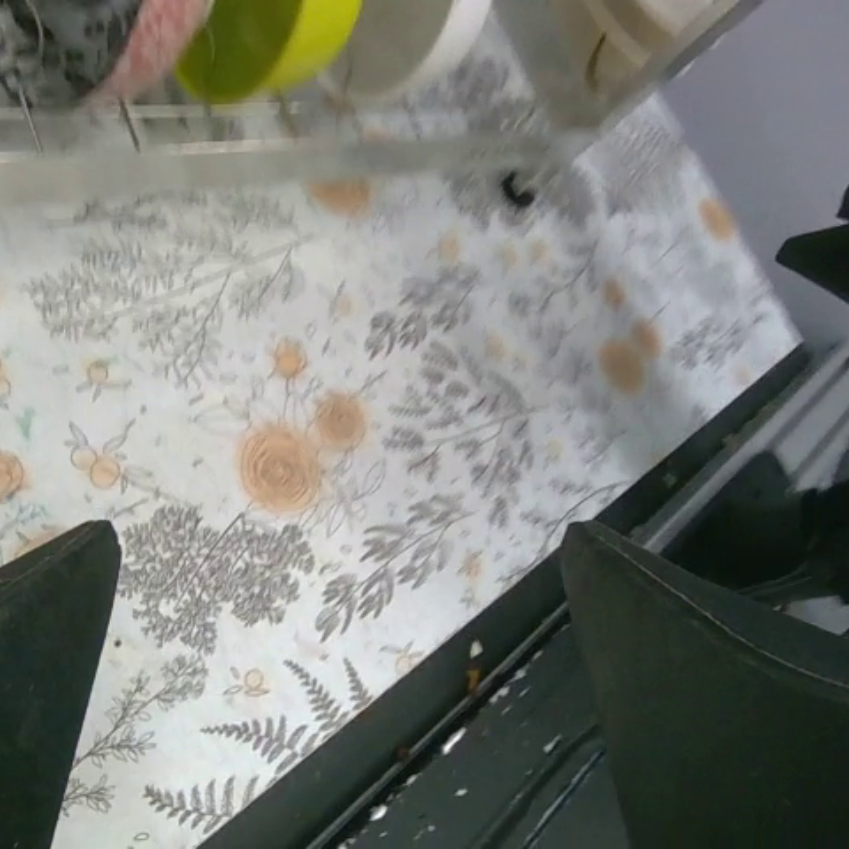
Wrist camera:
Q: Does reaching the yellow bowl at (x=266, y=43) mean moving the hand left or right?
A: left
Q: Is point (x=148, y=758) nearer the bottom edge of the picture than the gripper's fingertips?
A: yes
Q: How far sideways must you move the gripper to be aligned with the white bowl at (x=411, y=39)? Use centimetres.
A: 2.6 cm right
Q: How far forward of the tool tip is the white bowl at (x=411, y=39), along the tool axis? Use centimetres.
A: 26.0 cm
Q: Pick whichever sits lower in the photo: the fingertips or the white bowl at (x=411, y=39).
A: the fingertips
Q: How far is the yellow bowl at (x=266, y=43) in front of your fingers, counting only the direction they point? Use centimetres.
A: 21.6 cm
